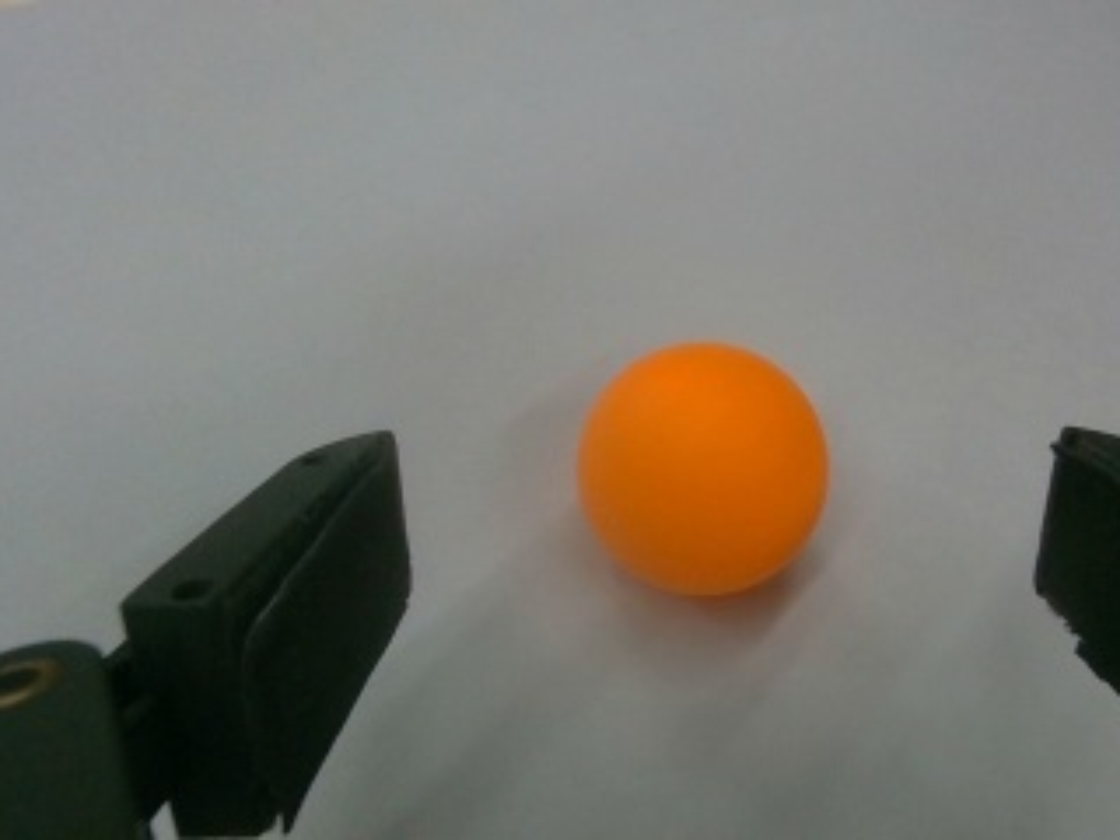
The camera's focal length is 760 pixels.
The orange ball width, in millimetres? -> 37 mm
